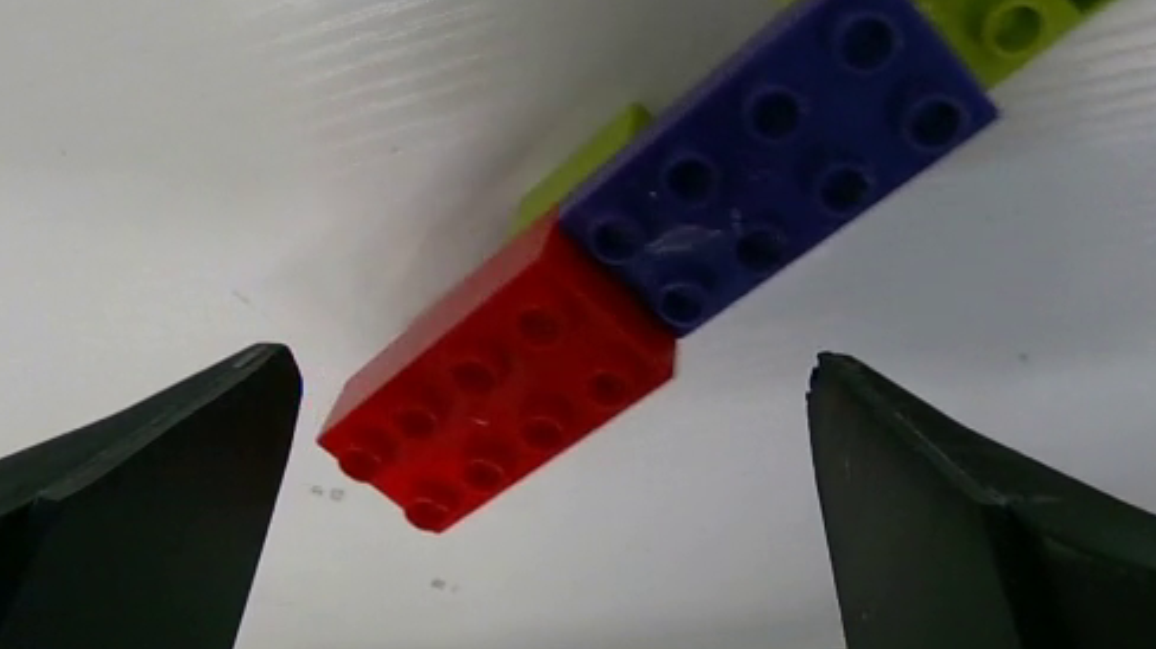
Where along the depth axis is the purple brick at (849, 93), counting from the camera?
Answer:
12.7 cm
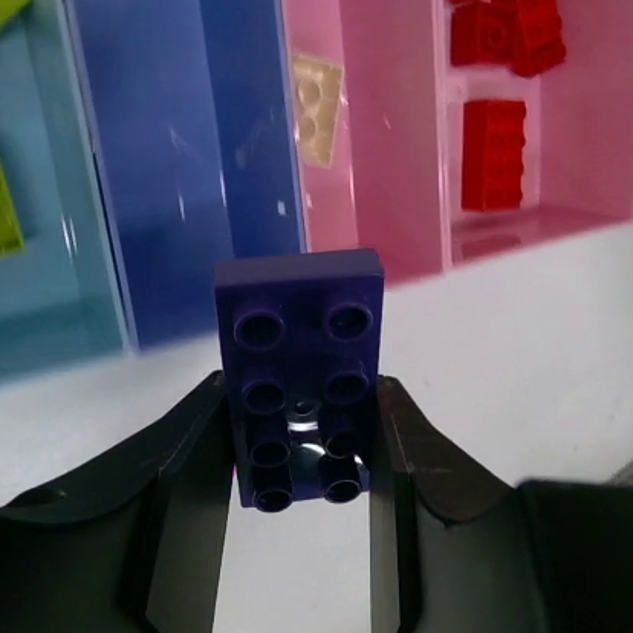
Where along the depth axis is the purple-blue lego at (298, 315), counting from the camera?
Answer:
11.2 cm
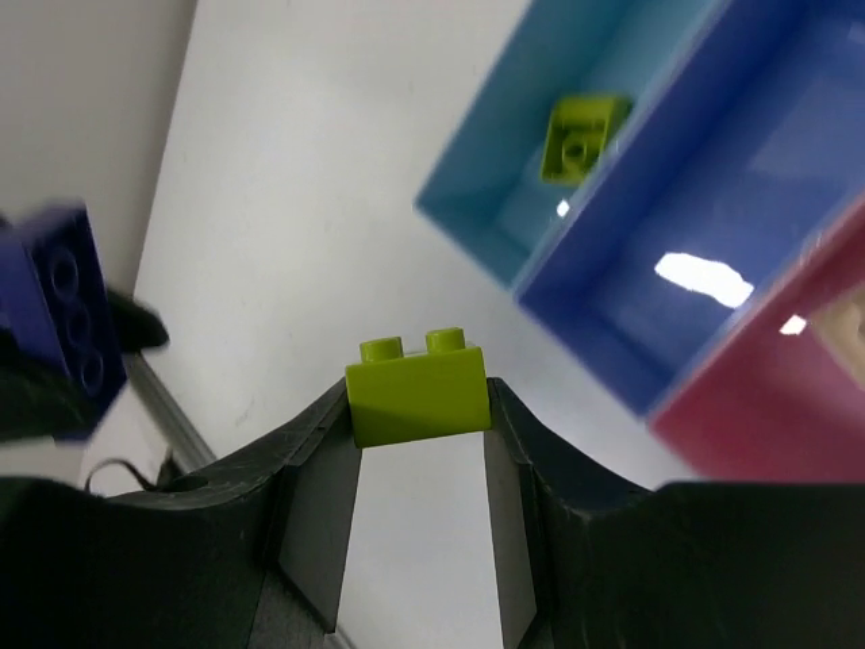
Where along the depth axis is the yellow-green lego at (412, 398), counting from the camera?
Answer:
12.0 cm
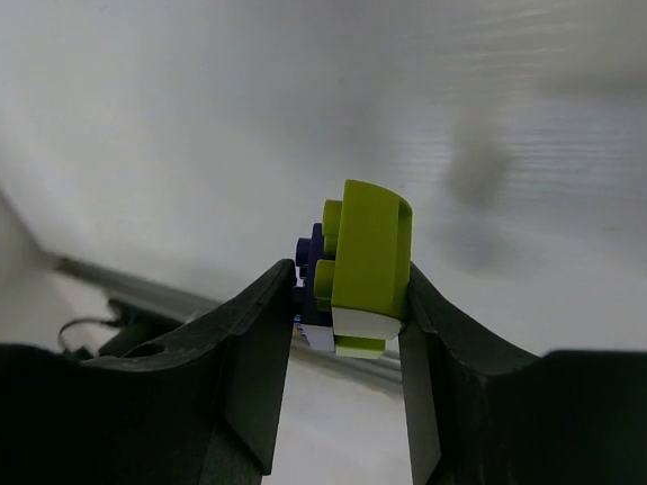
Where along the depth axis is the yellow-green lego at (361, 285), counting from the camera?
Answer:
10.3 cm
